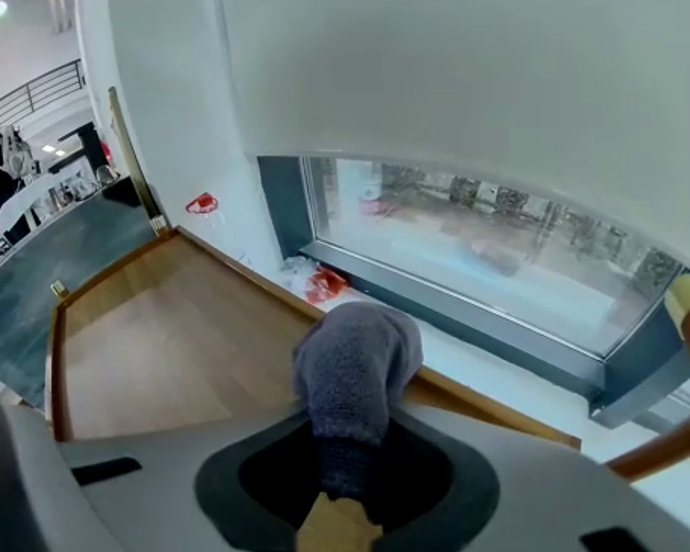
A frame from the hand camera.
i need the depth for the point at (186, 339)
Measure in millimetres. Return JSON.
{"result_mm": 211}
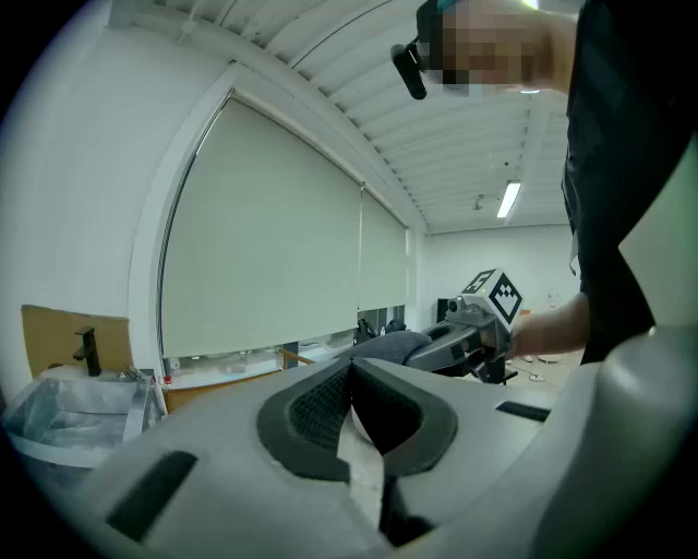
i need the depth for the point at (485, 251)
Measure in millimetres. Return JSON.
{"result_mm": 3411}
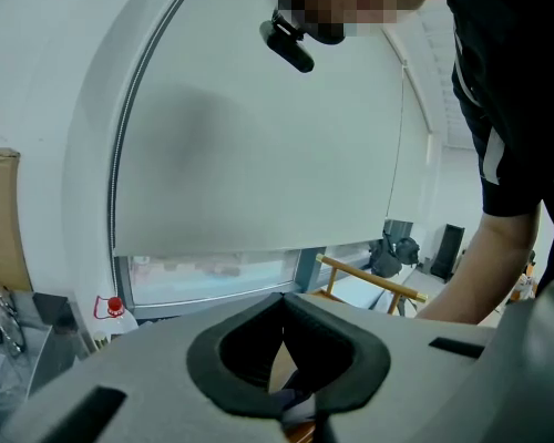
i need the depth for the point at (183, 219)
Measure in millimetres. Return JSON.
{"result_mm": 444}
